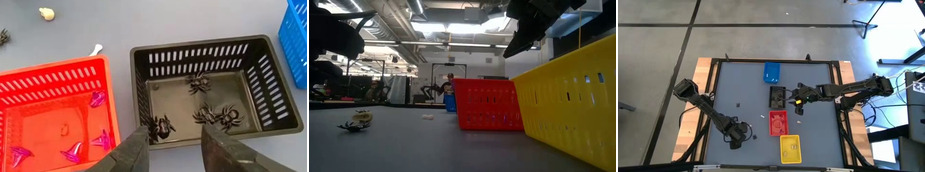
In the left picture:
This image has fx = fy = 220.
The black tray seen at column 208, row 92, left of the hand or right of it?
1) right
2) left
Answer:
1)
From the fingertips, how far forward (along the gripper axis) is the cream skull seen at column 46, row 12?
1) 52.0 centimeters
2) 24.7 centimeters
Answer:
2)
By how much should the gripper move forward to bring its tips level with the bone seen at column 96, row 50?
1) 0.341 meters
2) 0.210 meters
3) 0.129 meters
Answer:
2)
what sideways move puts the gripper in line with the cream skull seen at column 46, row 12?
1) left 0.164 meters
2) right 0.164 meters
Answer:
1)
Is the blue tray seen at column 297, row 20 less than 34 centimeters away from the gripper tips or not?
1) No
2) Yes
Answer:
2)
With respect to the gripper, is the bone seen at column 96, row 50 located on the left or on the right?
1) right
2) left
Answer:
2)
